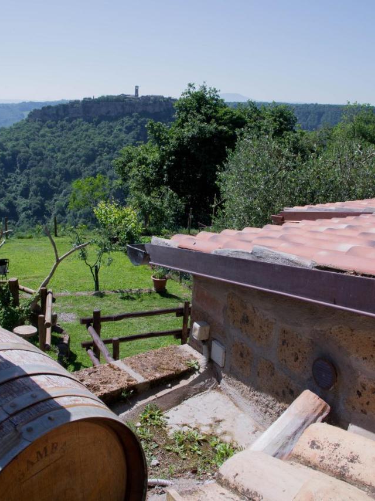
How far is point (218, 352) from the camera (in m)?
3.373
